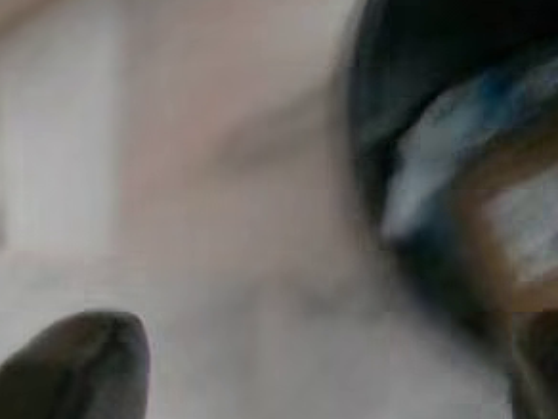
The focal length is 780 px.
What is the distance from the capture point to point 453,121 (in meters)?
0.61

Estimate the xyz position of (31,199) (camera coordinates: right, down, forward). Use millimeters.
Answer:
(-222, -8, 697)

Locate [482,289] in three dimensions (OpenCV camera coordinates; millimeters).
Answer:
(139, 55, 529)

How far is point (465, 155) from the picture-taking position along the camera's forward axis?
0.61 metres

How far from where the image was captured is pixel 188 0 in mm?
730

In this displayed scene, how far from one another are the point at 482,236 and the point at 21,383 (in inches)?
19.90

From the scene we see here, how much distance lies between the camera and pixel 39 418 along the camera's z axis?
0.07 meters

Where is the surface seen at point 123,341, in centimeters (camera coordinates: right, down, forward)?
(-1.8, 1.5, 8.8)

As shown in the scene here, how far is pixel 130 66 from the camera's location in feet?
2.33

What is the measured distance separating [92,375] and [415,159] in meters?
0.57

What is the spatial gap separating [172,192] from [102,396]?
60.6 centimetres

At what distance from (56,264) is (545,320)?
63.1 centimetres

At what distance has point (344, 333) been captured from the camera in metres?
0.64

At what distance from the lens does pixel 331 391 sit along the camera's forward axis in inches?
24.71

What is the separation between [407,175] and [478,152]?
0.06 meters

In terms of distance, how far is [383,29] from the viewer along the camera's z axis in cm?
41.9

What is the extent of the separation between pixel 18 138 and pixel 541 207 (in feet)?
1.49

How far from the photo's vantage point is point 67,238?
68.3 cm
